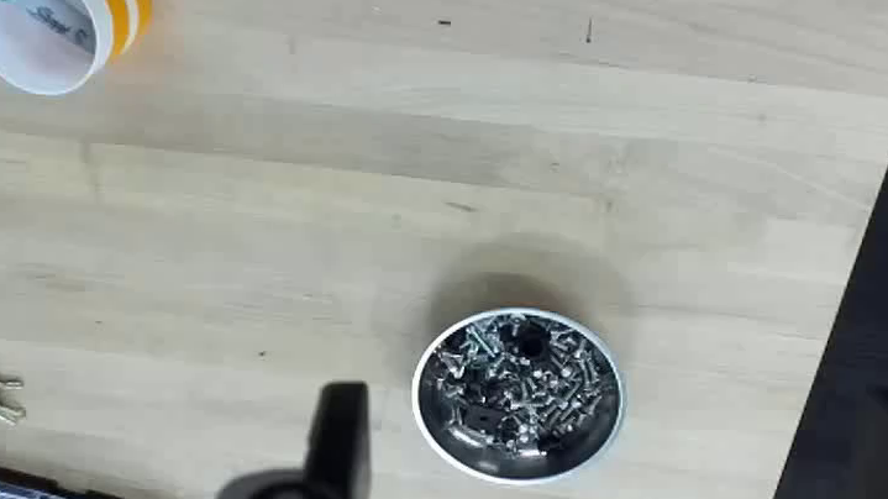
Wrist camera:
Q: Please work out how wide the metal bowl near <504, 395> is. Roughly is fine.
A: Best guess: 15 cm.
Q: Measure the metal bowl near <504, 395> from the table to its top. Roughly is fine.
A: Its top is 3 cm up.
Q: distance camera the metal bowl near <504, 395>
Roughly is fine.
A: The depth is 65 cm.
